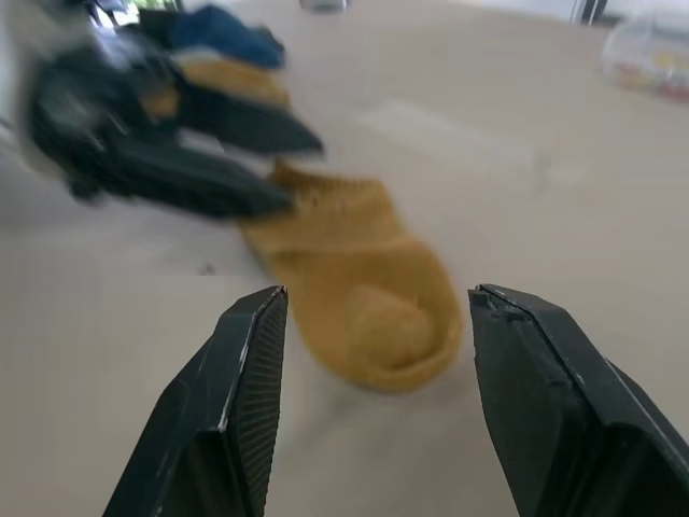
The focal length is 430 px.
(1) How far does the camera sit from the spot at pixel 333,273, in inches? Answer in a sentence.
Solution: The spot at pixel 333,273 appears at a camera distance of 7.3 inches.
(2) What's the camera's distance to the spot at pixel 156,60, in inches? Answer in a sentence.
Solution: Looking through the camera, the spot at pixel 156,60 is about 6.9 inches away.
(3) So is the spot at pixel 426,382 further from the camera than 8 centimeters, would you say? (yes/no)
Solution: Yes.
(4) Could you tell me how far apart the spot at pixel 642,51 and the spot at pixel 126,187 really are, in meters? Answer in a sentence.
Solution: The estimated distance from the spot at pixel 126,187 to the spot at pixel 642,51 is 0.495 meters.
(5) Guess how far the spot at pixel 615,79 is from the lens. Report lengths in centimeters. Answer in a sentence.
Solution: The estimated depth of the spot at pixel 615,79 from the camera is 39.5 centimeters.
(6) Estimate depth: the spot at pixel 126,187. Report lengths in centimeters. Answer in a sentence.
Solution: From the lens, the spot at pixel 126,187 is about 14.6 centimeters away.
